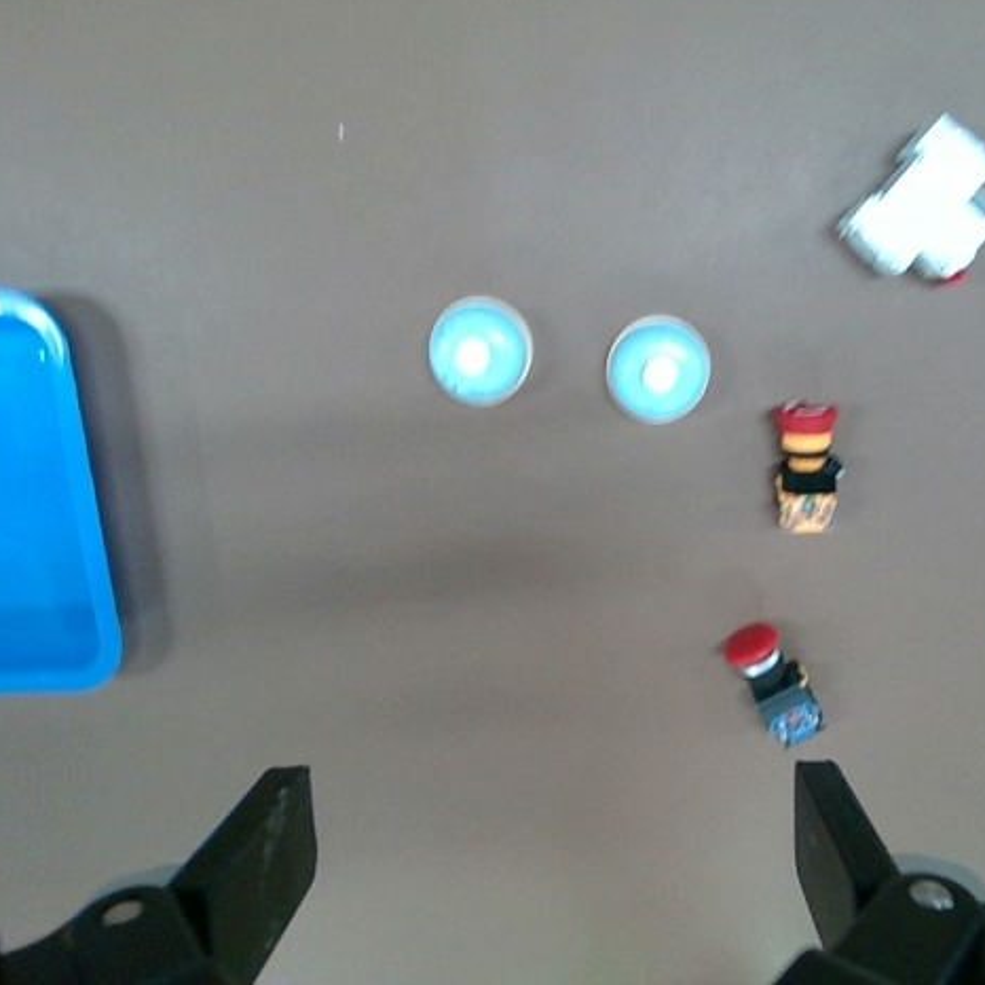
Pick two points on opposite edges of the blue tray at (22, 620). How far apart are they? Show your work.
True size ~ 26.0 cm
Opposite edges: (24, 296), (24, 690)
Size in the image = 690 - 296 = 394 px
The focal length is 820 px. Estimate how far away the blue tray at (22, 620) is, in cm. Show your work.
Depth = focal length * true size / size in the image = 820 * 26.0 / 394 = 54.1 cm
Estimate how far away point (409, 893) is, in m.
0.61
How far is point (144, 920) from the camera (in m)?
0.10
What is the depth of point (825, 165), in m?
0.48
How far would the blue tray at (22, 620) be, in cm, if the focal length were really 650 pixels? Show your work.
Depth = focal length * true size / size in the image = 650 * 26.0 / 394 = 42.9 cm
